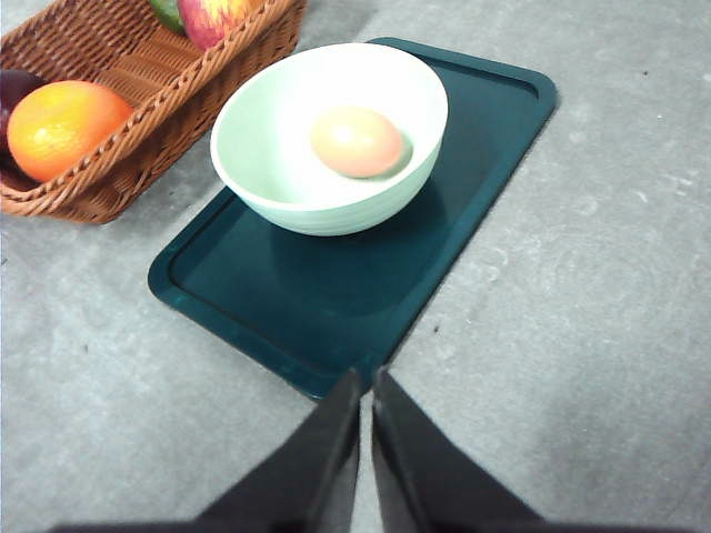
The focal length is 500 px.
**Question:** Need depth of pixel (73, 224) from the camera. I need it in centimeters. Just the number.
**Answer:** 35.9

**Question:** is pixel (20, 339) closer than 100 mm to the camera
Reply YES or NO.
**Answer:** NO

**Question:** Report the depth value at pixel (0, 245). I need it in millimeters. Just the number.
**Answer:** 360

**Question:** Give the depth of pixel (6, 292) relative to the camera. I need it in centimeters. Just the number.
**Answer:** 33.5

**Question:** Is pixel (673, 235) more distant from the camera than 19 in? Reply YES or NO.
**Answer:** NO

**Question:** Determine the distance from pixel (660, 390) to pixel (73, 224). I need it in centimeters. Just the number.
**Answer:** 37.6

